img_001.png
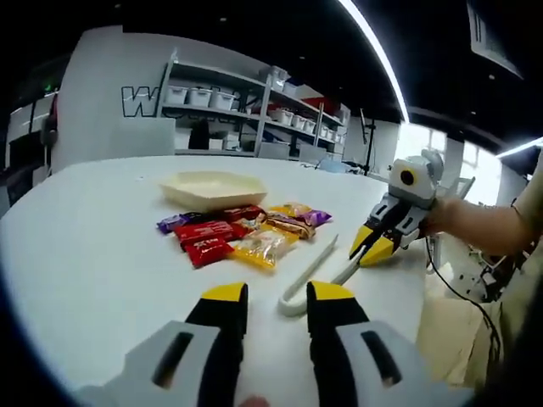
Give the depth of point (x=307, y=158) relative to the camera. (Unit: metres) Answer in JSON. {"answer_m": 2.74}
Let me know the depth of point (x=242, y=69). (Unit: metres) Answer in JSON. {"answer_m": 2.38}
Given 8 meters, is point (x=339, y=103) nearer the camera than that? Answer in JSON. {"answer": true}
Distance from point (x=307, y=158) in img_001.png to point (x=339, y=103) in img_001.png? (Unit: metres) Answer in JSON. {"answer_m": 2.63}
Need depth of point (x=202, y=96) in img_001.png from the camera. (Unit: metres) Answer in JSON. {"answer_m": 1.78}
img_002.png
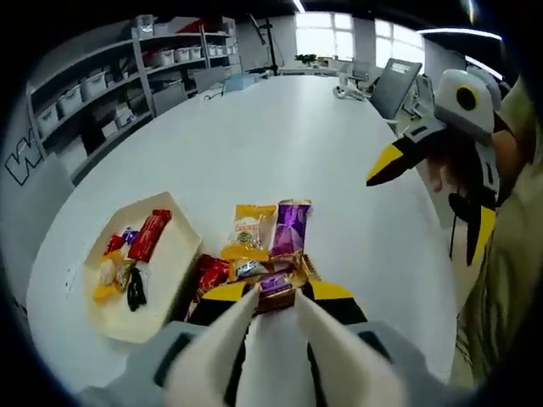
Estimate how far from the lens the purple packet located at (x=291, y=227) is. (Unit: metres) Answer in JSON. {"answer_m": 0.17}
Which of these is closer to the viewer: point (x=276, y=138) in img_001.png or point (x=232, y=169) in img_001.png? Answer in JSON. {"answer": "point (x=232, y=169) in img_001.png"}
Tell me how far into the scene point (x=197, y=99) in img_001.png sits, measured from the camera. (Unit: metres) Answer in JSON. {"answer_m": 1.76}
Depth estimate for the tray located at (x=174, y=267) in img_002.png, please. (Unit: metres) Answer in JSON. {"answer_m": 0.16}
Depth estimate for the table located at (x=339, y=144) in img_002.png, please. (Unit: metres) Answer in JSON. {"answer_m": 0.31}
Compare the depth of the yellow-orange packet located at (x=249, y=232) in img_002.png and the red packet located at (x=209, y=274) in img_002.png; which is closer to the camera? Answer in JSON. {"answer": "red packet"}
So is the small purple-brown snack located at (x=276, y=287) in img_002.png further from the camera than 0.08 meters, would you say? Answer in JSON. {"answer": true}
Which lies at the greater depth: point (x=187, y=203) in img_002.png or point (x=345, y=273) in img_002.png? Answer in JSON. {"answer": "point (x=187, y=203) in img_002.png"}
